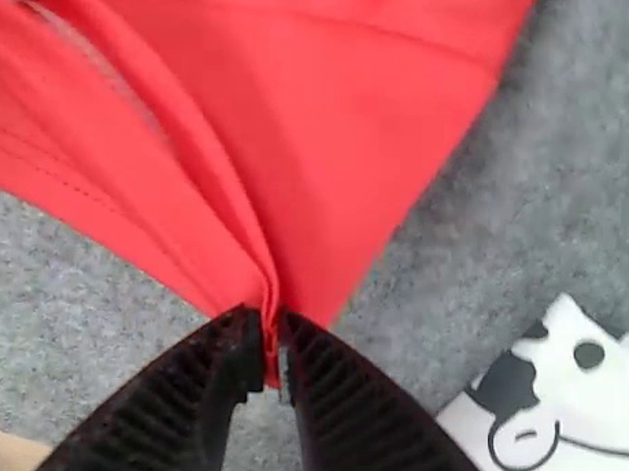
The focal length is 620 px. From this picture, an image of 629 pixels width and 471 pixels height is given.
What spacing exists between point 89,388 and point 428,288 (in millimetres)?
117

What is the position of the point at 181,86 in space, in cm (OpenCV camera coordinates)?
(-3.6, -4.1, 17.1)

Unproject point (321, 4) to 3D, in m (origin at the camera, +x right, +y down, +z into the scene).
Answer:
(0.002, -0.064, 0.176)

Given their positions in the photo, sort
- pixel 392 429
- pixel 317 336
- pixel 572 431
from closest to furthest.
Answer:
1. pixel 392 429
2. pixel 317 336
3. pixel 572 431

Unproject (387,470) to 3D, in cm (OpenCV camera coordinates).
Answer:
(1.0, 3.4, 8.9)

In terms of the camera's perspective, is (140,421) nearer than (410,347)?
Yes

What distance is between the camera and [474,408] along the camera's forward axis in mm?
203

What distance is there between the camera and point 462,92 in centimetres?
17.7

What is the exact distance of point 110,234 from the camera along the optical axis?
0.177m

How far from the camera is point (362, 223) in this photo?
181mm

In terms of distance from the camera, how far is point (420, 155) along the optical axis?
179mm

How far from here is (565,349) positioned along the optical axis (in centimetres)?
19.8

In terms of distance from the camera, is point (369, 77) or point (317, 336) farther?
point (369, 77)

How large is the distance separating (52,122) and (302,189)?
70 millimetres

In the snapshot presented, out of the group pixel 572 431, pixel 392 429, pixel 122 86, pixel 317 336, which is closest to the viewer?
pixel 392 429

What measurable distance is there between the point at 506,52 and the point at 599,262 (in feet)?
0.260

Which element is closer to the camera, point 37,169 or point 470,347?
point 37,169

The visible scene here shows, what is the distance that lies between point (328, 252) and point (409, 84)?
52mm

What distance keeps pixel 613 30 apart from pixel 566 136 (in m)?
0.032

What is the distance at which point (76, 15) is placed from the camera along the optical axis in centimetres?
16.4

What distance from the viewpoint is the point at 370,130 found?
17.8cm

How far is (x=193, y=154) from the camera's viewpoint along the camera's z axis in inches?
6.64

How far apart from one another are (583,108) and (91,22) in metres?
0.145
